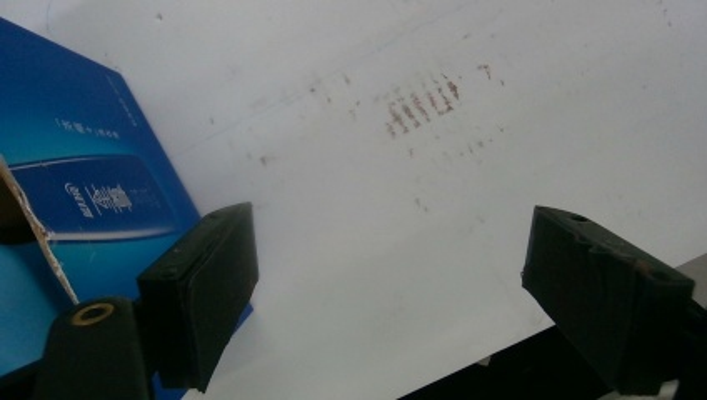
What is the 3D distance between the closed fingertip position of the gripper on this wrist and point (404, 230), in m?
0.222

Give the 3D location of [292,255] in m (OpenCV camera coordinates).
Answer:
(-0.056, 0.051, 0.334)

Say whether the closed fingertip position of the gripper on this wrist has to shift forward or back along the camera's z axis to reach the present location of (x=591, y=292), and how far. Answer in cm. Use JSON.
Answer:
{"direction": "back", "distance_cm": 3.9}

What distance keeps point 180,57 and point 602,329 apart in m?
0.356

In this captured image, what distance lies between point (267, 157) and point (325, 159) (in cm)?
5.3

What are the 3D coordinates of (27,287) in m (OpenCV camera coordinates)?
(-0.155, 0.041, 0.171)

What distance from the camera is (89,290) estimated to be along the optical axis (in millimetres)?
176

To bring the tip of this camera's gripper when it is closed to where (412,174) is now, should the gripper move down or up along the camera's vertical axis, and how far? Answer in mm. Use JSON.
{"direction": "up", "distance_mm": 31}

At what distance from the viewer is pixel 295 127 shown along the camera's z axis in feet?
1.065

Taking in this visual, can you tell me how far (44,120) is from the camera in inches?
7.94

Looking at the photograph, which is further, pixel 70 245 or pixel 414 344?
pixel 414 344

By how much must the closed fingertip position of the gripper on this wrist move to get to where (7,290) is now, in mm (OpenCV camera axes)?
(-169, 34, 52)

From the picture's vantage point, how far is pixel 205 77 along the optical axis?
321 mm

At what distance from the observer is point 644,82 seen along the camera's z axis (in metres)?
0.321

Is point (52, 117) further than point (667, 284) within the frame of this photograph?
Yes

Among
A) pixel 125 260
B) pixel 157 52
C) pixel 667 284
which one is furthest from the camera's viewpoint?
pixel 157 52

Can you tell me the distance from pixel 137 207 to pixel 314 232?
0.469 ft

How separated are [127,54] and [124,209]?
0.562ft

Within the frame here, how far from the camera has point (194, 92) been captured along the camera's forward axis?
0.322 meters

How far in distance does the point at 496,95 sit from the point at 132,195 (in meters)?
0.302

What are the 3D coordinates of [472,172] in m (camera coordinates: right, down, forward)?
(0.107, -0.025, 0.327)

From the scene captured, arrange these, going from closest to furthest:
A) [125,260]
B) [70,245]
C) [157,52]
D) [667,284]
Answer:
[667,284] → [70,245] → [125,260] → [157,52]

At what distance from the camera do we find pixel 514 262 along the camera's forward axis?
0.334 m

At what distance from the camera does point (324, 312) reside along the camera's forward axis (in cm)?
33.8

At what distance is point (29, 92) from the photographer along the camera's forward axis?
20.2 centimetres

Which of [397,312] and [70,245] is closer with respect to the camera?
[70,245]

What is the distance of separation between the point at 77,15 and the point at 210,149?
16.5 centimetres
